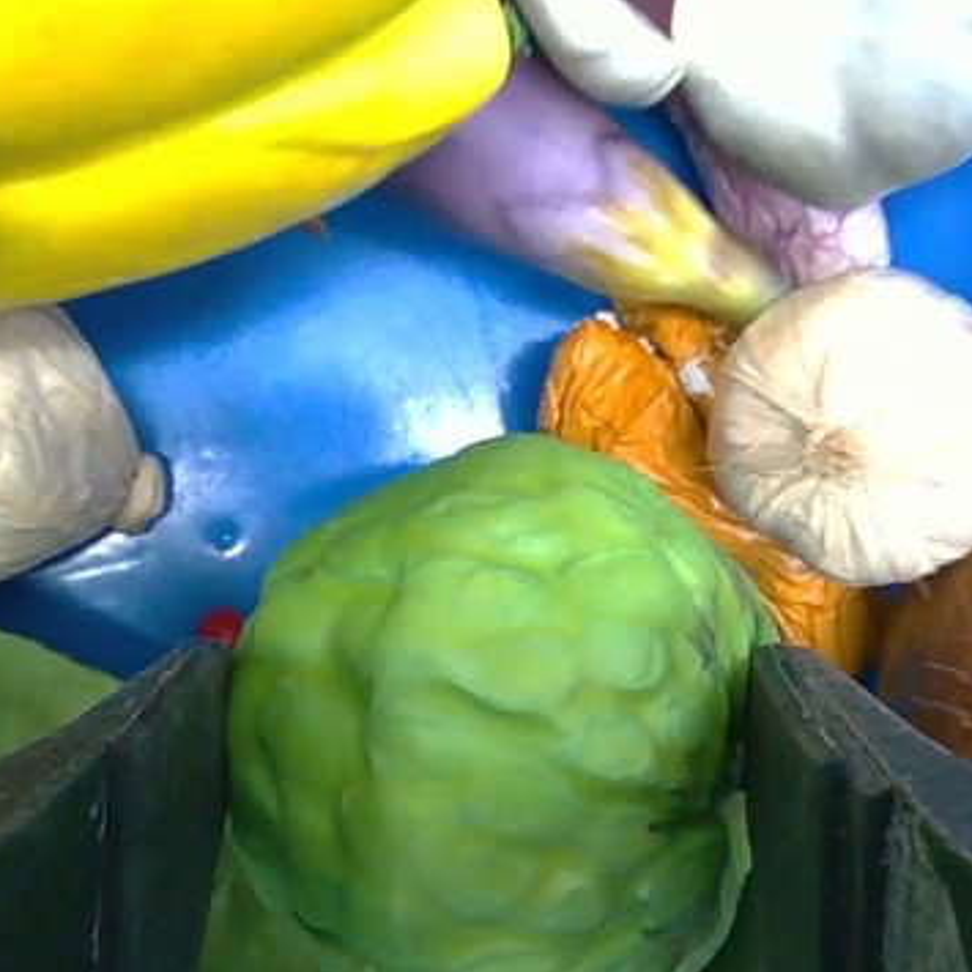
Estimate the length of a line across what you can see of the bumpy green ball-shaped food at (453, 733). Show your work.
Physical size ≈ 5.7 cm
Edges: (232, 705), (732, 770)
Size in pixels = √((732 - 232)² + (770 - 705)²) = 504 px
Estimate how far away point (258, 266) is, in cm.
20.8
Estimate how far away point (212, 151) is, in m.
0.114
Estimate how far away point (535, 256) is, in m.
0.187
